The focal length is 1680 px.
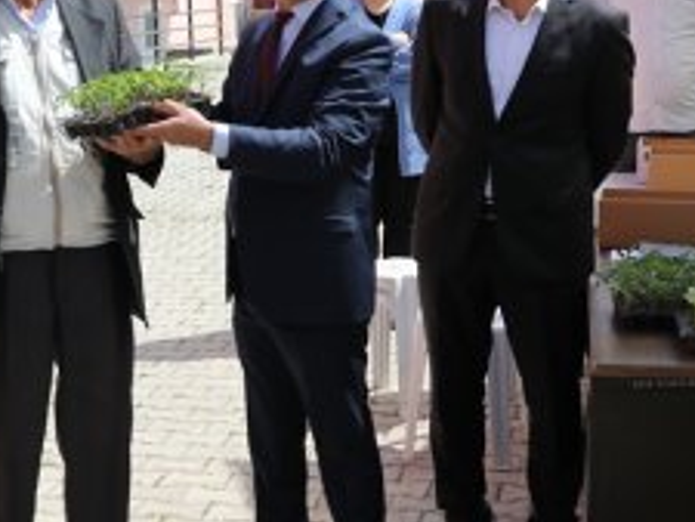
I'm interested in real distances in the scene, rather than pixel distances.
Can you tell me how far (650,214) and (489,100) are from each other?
2.12 ft

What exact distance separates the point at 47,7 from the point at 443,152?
1262 millimetres

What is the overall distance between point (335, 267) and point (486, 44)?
0.87m

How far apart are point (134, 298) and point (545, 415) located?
4.30ft

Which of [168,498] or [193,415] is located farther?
[193,415]

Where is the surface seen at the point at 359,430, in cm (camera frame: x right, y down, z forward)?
(3, 47, 468)

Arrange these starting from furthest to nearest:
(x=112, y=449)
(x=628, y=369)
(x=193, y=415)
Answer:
1. (x=193, y=415)
2. (x=112, y=449)
3. (x=628, y=369)

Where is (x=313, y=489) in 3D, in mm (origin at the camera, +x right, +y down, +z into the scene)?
(-127, 852, 6240)

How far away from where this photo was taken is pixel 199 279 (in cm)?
1098

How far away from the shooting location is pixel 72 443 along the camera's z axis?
4.57 metres

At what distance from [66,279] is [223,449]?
100 inches

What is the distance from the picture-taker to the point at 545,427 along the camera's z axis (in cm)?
503

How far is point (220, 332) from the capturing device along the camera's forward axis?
9.25 meters

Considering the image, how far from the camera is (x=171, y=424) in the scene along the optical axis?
284 inches

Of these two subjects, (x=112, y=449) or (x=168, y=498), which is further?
(x=168, y=498)

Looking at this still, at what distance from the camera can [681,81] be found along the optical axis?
799 cm

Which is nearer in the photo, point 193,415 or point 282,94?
point 282,94

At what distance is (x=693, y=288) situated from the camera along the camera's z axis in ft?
13.5

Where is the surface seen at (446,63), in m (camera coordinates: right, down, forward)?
(0.29, -0.58, 4.97)

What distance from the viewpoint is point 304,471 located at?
4.91 metres

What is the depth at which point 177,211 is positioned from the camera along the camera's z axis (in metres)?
14.5

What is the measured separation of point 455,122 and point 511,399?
235 centimetres

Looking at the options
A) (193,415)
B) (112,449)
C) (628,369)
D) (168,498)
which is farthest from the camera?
(193,415)
